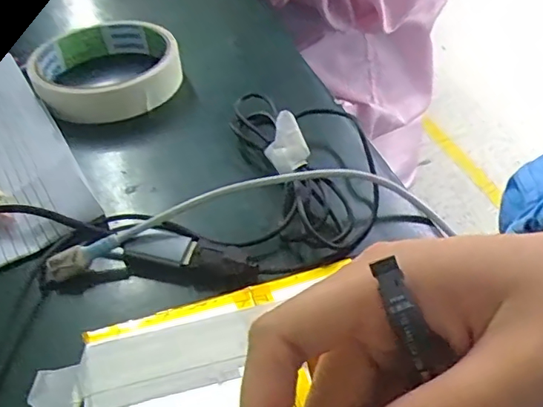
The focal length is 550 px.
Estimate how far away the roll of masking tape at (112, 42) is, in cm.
34.0
